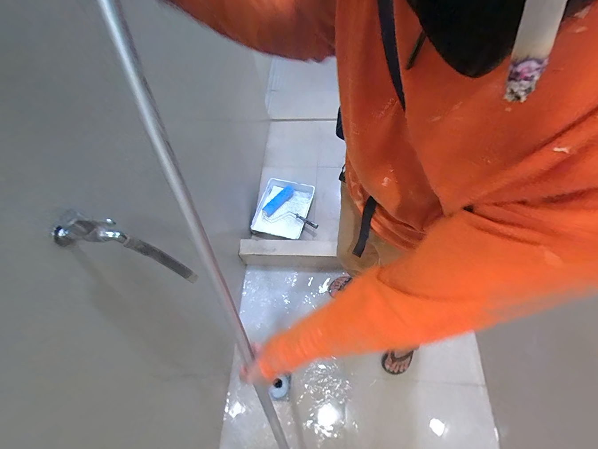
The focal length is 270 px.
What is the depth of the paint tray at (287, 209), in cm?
150.4
